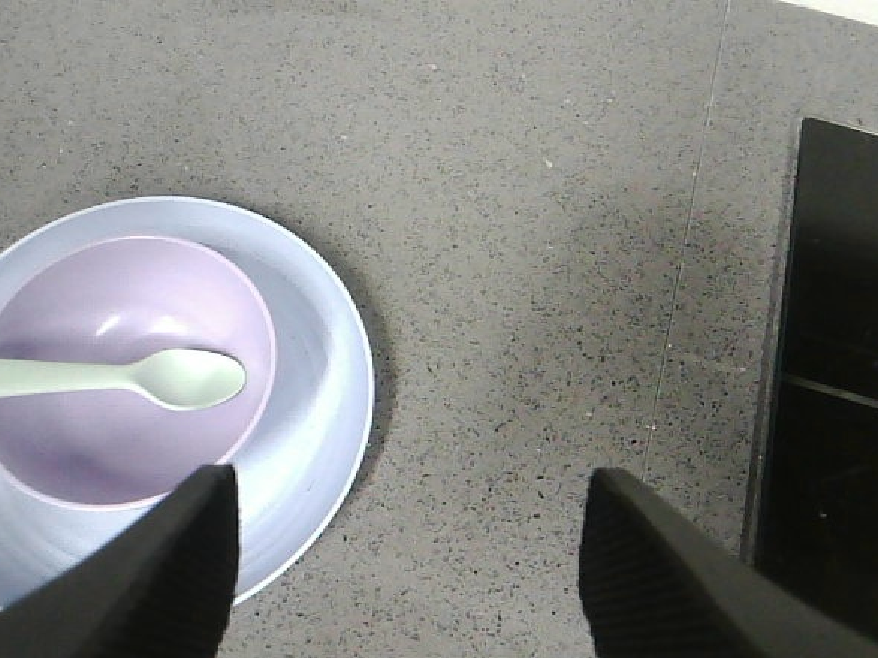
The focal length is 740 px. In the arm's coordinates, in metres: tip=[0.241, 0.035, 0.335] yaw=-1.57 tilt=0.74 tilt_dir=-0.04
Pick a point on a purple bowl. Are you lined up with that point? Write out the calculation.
Purple bowl: pixel (123, 299)
Going straight down, the gripper lands at: (384, 587)
Offset right in the picture ≈ -0.144 m
Offset up in the picture ≈ 0.144 m
Picture right, in the arm's axes = (cos(yaw), sin(yaw)) = (cos(-1.57), sin(-1.57)) = (0.001, -1.000)
Picture up, in the arm's axes = (-sin(yaw), cos(yaw)) = (1.000, 0.001)
Move = offset right · picture right + offset up · picture up = -0.144 · (0.001, -1.000) + 0.144 · (1.000, 0.001) = (0.144, 0.144) m
Target = tip + move = (0.241, 0.035) + (0.144, 0.144) = (0.385, 0.179) m
Length of the move = √(0.144² + 0.144²) = 0.204 m
Lined up (within 0.02 m)? 0.204 ≥ 0.02, so no
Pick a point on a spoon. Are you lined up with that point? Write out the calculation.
Spoon: pixel (183, 380)
Going straight down, the gripper lands at: (384, 587)
Offset right in the picture ≈ -0.107 m
Offset up in the picture ≈ 0.100 m
Picture right, in the arm's axes = (cos(yaw), sin(yaw)) = (cos(-1.57), sin(-1.57)) = (0.001, -1.000)
Picture up, in the arm's axes = (-sin(yaw), cos(yaw)) = (1.000, 0.001)
Move = offset right · picture right + offset up · picture up = -0.107 · (0.001, -1.000) + 0.100 · (1.000, 0.001) = (0.100, 0.107) m
Target = tip + move = (0.241, 0.035) + (0.100, 0.107) = (0.341, 0.142) m
Length of the move = √(0.100² + 0.107²) = 0.146 m
Lined up (within 0.02 m)? 0.146 ≥ 0.02, so no
